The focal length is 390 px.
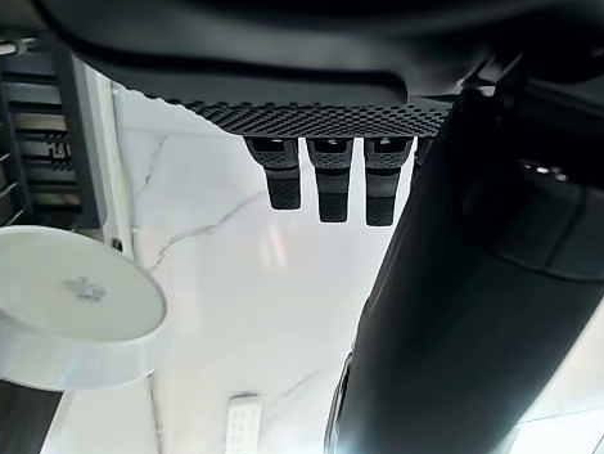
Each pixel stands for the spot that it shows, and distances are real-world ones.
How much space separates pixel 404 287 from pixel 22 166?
478mm

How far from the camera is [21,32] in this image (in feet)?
1.241

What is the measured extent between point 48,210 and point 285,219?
0.331 meters

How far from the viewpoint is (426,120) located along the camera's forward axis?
91 mm

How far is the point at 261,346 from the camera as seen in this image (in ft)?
2.635

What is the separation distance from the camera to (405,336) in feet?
0.222

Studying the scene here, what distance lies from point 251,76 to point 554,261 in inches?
2.16

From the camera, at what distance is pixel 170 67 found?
0.220ft

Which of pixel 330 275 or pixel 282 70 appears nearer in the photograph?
pixel 282 70

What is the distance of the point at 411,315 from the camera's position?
66 millimetres

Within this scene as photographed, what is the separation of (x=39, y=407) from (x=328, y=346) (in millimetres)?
559

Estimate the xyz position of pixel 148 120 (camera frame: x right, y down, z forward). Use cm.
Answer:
(-21.1, -14.9, 58.4)

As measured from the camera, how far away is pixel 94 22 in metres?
0.060

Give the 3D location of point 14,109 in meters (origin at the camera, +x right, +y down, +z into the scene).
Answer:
(-0.268, -0.111, 0.411)

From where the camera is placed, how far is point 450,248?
5.8cm

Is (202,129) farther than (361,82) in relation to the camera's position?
Yes

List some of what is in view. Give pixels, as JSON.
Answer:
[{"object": "bowl", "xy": [50, 309]}]

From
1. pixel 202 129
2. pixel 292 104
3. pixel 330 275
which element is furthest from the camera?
pixel 330 275
